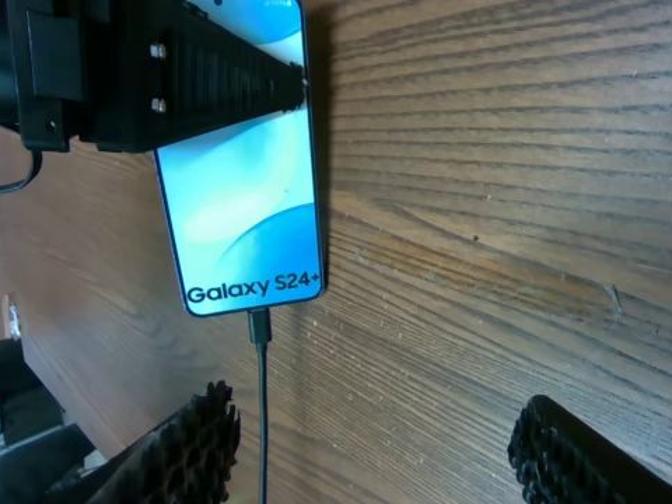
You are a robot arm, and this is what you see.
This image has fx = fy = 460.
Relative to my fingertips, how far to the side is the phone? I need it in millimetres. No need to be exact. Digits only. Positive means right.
-77
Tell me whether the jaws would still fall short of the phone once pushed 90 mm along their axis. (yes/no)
Yes
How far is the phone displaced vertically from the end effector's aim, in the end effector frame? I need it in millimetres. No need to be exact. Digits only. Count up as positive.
+10
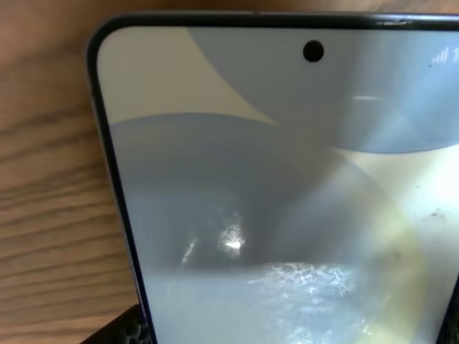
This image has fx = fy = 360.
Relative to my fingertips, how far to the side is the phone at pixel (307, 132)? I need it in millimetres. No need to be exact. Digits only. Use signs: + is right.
+6
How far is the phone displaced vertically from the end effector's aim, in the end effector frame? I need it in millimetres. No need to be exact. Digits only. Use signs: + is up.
+54
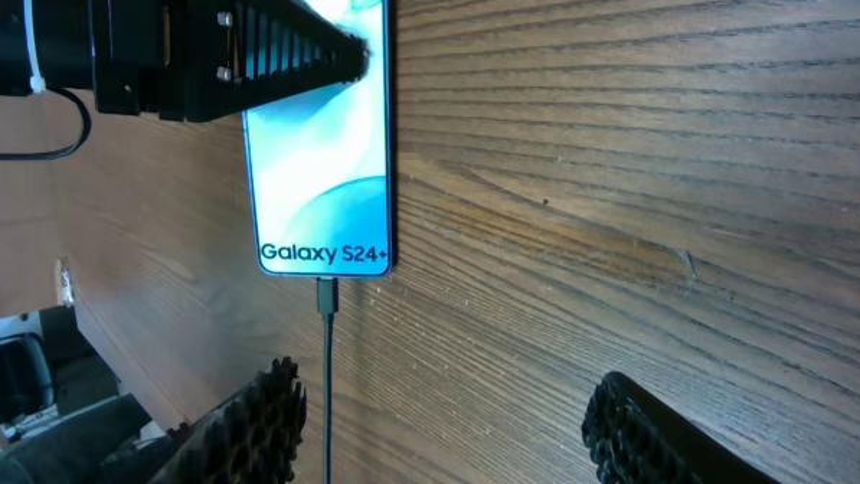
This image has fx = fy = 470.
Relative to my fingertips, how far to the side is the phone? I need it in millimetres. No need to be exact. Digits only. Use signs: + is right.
-73
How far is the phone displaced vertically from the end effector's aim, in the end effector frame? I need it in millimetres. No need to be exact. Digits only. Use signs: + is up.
+13
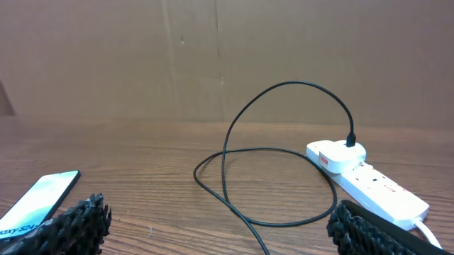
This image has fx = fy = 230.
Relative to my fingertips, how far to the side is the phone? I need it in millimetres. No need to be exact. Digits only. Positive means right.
-315
